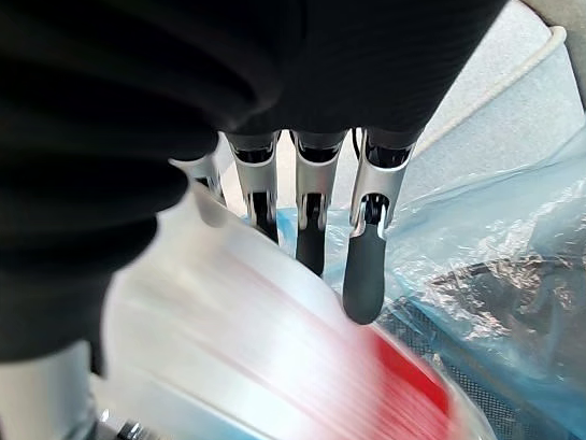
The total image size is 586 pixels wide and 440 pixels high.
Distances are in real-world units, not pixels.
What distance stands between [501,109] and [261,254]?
0.243m

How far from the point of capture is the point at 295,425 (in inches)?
3.29

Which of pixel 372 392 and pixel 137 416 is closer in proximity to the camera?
pixel 137 416

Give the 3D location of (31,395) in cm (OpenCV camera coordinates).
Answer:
(-5.1, 3.5, 6.2)

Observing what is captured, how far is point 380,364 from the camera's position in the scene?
124 millimetres

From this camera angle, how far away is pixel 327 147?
0.108 m

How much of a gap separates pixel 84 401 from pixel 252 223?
8.2 centimetres

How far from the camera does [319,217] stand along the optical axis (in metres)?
0.137

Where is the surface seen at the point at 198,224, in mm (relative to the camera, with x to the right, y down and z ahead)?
(-27, 1, 94)

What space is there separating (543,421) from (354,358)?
13.1cm

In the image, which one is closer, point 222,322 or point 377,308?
point 222,322

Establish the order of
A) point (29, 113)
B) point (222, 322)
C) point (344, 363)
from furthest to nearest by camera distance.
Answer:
point (344, 363)
point (222, 322)
point (29, 113)

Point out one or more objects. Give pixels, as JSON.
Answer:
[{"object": "red band", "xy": [413, 401]}]

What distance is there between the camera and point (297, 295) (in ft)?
0.356

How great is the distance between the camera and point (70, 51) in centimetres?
4.1

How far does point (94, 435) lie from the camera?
0.247 feet

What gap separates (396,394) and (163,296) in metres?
0.099

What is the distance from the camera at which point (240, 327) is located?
9.3 cm
